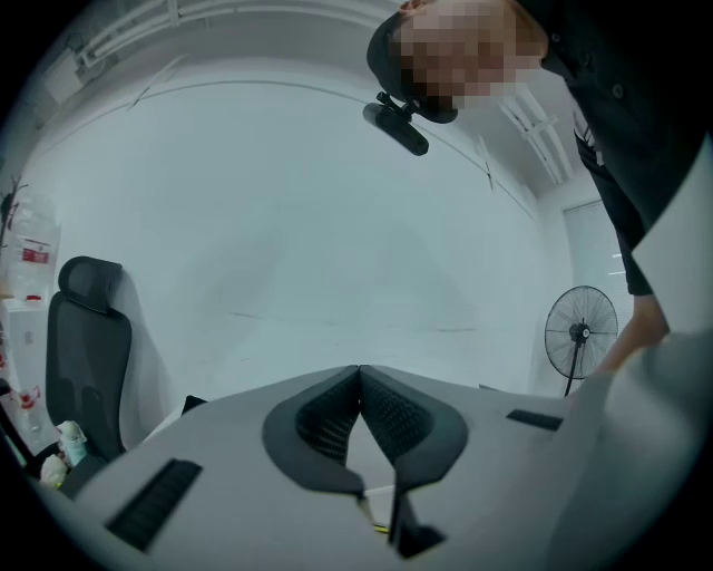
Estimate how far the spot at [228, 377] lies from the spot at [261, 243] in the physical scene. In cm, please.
41.8
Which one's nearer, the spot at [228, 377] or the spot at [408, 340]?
spot at [228, 377]
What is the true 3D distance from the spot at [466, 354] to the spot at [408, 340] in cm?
40.1
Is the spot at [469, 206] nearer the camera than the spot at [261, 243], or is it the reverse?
spot at [261, 243]
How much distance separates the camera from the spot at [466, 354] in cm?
72.3
